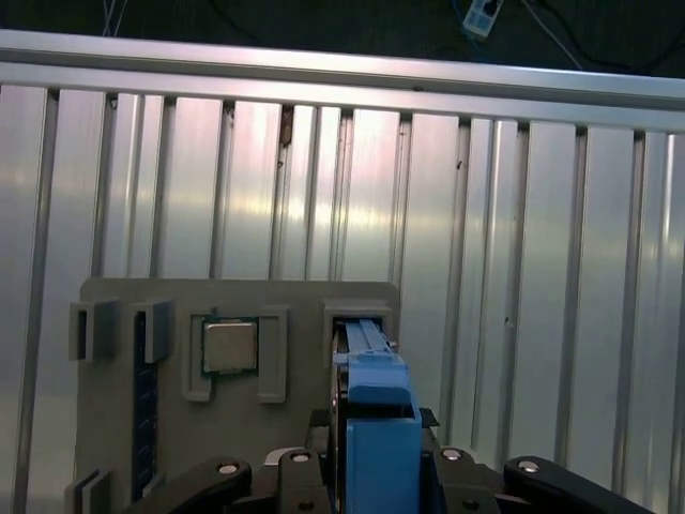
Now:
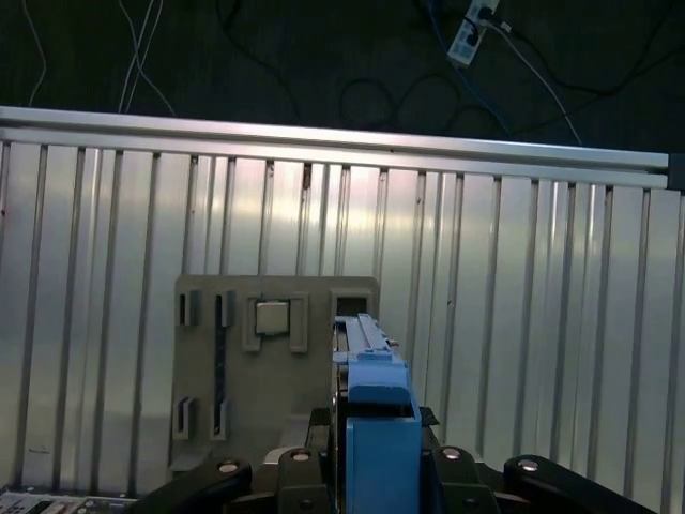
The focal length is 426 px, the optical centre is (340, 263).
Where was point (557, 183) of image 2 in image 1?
[673, 137]
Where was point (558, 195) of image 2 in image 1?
[674, 155]
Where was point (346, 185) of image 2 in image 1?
[346, 142]
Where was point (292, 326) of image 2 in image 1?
[262, 360]
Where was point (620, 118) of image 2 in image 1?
hidden
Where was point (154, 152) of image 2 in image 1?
[49, 88]
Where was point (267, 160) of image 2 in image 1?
[224, 100]
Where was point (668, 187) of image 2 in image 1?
out of view
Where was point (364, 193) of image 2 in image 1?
[375, 154]
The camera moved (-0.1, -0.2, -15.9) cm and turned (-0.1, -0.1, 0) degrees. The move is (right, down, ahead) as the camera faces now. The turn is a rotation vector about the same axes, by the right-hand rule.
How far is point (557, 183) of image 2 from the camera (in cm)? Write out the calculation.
Same point in image 1: (673, 137)
Lens distortion: small
Corrected for the turn = (673, 137) rotated by (0.1, 0.1, 0) degrees = (674, 136)
Shift in x = 674 - 557 = 117 px
Pixels from centre = 674 - 340 = 334 px
Depth = (focal length * move right - pixels from centre * move ahead) / shift = (426 * (-0.1) - 334 * (-15.9)) / 117 = (-42.6 - (-5310.6)) / 117 = 5268 / 117 = 45.0 cm
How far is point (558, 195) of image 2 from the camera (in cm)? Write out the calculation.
Same point in image 1: (674, 155)
Lens distortion: small
Corrected for the turn = (674, 155) rotated by (0.1, 0.1, 0) degrees = (675, 154)
Shift in x = 675 - 558 = 117 px
Pixels from centre = 675 - 340 = 335 px
Depth = (focal length * move right - pixels from centre * move ahead) / shift = (426 * (-0.1) - 335 * (-15.9)) / 117 = (-42.6 - (-5326.5)) / 117 = 5283.9 / 117 = 45.2 cm
